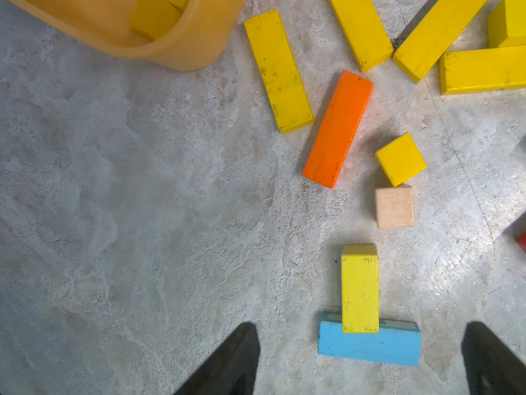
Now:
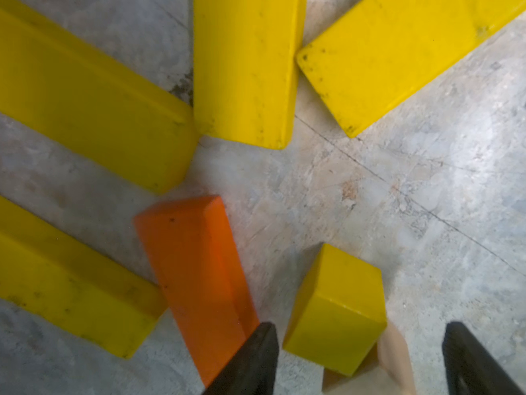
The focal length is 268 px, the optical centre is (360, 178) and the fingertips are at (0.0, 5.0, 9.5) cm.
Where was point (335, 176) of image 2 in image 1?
[424, 110]
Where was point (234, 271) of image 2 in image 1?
[356, 123]
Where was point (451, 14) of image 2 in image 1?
[500, 71]
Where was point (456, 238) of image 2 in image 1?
[460, 172]
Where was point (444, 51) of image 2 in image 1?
[493, 80]
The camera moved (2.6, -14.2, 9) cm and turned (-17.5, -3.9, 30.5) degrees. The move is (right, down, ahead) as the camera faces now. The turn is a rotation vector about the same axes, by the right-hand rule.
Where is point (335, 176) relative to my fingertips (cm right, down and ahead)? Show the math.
Same point in image 1: (424, 110)
Lens distortion: small
Corrected for the turn = (424, 110) rotated by (17.5, 3.9, -30.5) degrees = (379, -20)
Disparity in y = -20 - 176 = -196 px
Pixels from centre = -20 - 178 = -198 px
Depth = (focal length * move down - pixels from centre * move ahead) / disparity = (268 * (-14.2) - (-198) * 9) / (-196) = (-3805.6 - (-1782)) / (-196) = -2023.6 / (-196) = 10.3 cm
Right of the camera = (x - centre x) * depth / focal length = (335 - 360) * 10.3 / 268 = -1.0 cm
Down from the camera = (y - centre y) * depth / focal length = (176 - 178) * 10.3 / 268 = -0.1 cm
Offset = (right, down, depth) - fingertips = (-1.0, -0.1, 10.3) - (0.0, 5.0, 9.5) = (-1.0, -5.1, 0.8) cm
Between the fingers? no
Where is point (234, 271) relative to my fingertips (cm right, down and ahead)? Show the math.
Same point in image 1: (356, 123)
Lens distortion: small
Corrected for the turn = (356, 123) rotated by (17.5, 3.9, -30.5) degrees = (321, 40)
Disparity in y = 40 - 271 = -231 px
Pixels from centre = 40 - 178 = -138 px
Depth = (focal length * move down - pixels from centre * move ahead) / disparity = (268 * (-14.2) - (-138) * 9) / (-231) = (-3805.6 - (-1242)) / (-231) = -2563.6 / (-231) = 11.1 cm
Right of the camera ~ -5.2 cm
Down from the camera ~ 3.6 cm
Offset = (right, down, depth) - fingertips = (-5.2, 3.6, 11.1) - (0.0, 5.0, 9.5) = (-5.2, -1.4, 1.6) cm
Between the fingers? no
